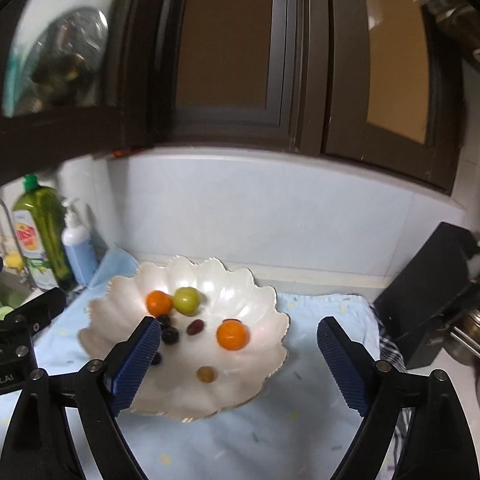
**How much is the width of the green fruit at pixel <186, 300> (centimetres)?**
My estimate is 4.5 centimetres.

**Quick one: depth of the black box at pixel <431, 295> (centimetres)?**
23.1 centimetres, roughly.

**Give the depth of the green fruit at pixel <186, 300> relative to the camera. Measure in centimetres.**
Depth: 34.0 centimetres.

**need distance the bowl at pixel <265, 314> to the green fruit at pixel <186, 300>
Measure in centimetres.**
approx 12.3 centimetres

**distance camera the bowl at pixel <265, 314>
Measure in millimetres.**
322 millimetres.

